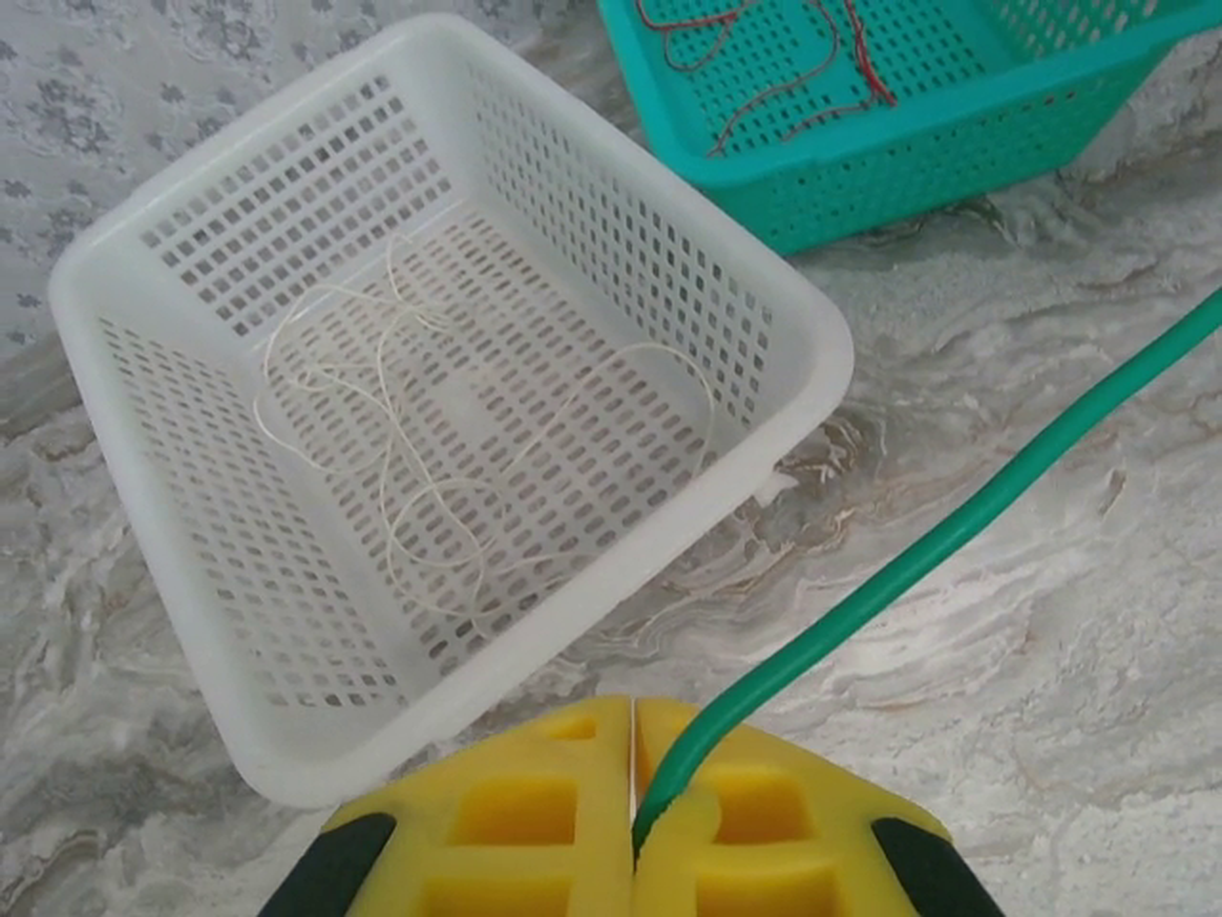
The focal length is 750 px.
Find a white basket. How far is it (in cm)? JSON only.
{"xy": [558, 243], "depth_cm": 44.0}
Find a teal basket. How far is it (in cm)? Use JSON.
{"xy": [1003, 85], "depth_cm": 30.6}
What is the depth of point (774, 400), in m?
0.320
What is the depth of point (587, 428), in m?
0.392
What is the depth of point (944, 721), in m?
0.302
